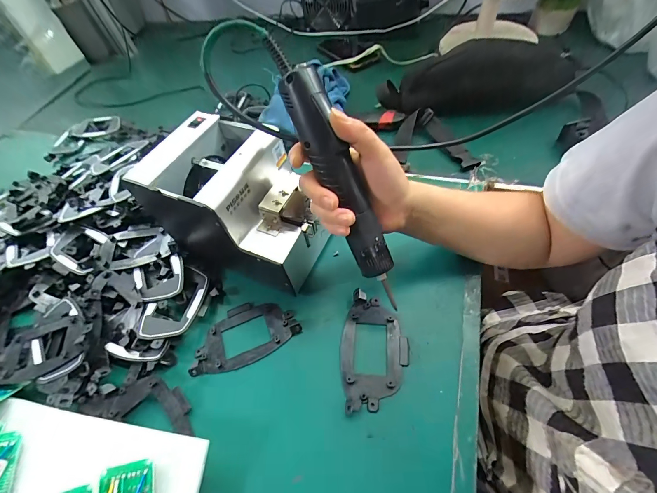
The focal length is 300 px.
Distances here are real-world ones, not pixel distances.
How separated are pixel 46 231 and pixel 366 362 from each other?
50.3 centimetres

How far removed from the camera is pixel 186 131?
0.349 meters

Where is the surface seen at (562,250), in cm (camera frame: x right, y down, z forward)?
(25.7, 0.5, 32.7)

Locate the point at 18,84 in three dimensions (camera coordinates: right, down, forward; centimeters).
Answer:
(-78.5, -41.1, 75.7)

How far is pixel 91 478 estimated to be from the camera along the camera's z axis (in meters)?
0.255

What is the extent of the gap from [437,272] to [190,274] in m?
0.316

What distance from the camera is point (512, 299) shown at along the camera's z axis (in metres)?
0.490

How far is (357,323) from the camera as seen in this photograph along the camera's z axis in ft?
1.112

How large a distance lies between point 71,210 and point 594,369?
653 mm

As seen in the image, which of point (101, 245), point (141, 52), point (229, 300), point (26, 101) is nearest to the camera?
point (229, 300)

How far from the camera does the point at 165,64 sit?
3.023ft

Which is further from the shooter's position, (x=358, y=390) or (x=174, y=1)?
(x=174, y=1)

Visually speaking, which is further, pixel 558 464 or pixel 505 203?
pixel 505 203

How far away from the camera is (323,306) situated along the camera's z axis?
1.175ft

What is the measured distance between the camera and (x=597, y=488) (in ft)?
0.712

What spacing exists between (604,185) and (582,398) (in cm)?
19.6

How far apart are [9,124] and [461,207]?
114.0cm

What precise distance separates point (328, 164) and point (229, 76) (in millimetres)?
448

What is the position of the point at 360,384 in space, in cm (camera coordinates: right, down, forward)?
(3.2, 13.9, 30.2)

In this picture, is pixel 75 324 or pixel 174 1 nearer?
pixel 75 324

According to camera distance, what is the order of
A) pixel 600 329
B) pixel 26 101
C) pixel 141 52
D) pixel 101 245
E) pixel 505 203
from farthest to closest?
pixel 141 52 → pixel 26 101 → pixel 101 245 → pixel 505 203 → pixel 600 329

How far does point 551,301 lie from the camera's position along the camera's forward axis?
47.0 centimetres

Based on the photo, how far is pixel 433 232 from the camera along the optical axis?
319 mm
